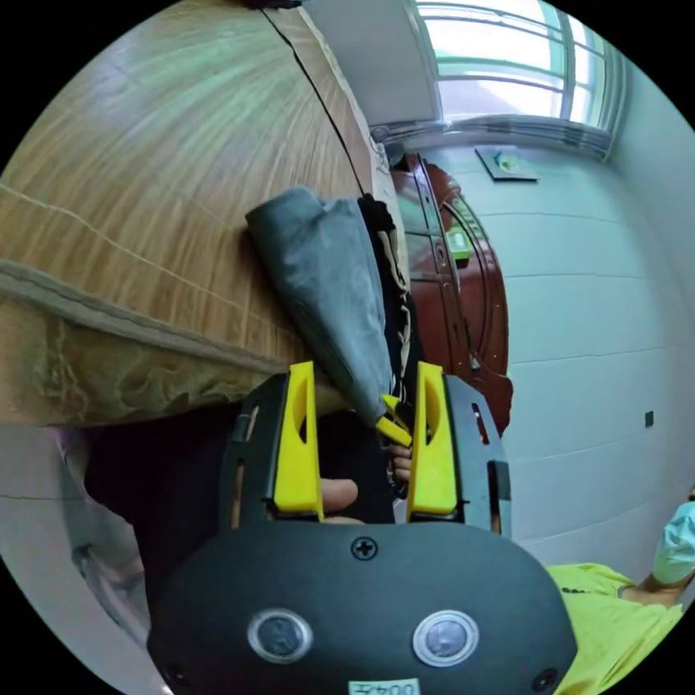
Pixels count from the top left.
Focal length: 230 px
Going by depth from the camera, is pixel (248, 446) the nearer one relative to pixel (271, 266)?
Options: No | Yes
Answer:
Yes
What is the depth value of pixel (372, 465)?
Options: 407 mm | 638 mm
Answer:
407 mm
What's the distance from my viewpoint to pixel (479, 356)?
Options: 327 mm | 787 mm | 1220 mm | 508 mm
Answer:
1220 mm
Pixel (513, 352) or pixel (229, 182), farther from camera?
Options: pixel (513, 352) | pixel (229, 182)
Answer:
pixel (513, 352)
How far is pixel (429, 192) from where the picture was taken?
Options: 969 mm | 2262 mm | 3457 mm | 1481 mm
Answer:
1481 mm
What's the as-the-crow-flies distance from pixel (429, 192) to pixel (248, 446)?
Options: 5462 mm | 1973 mm | 2771 mm | 3890 mm
Answer:
1973 mm
how far apart pixel (372, 465) and pixel (479, 356)
Options: 1108 mm | 738 mm
Answer:
1108 mm
